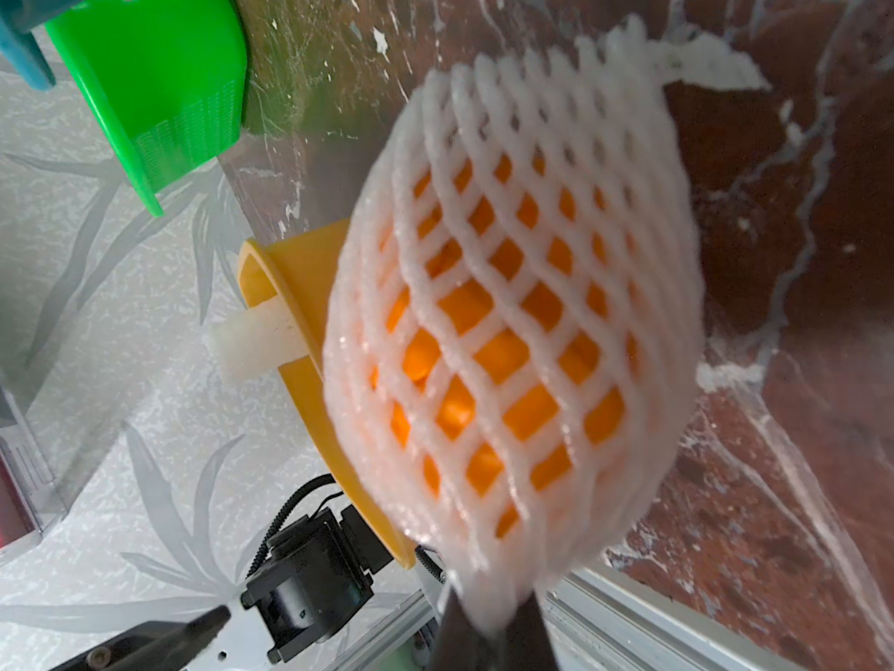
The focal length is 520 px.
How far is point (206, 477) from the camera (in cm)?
71.7
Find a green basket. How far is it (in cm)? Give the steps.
Position in the image: (152, 45)
Edge pixels: (99, 120), (243, 39)
Apparent span = √((243 - 99)² + (120 - 39)²) = 165 px
Actual span ≈ 9.8 cm
Depth = focal length × actual span / apparent span = 520 × 9.8 / 165 = 30.9 cm
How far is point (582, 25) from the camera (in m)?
0.116
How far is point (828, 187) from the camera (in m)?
0.088
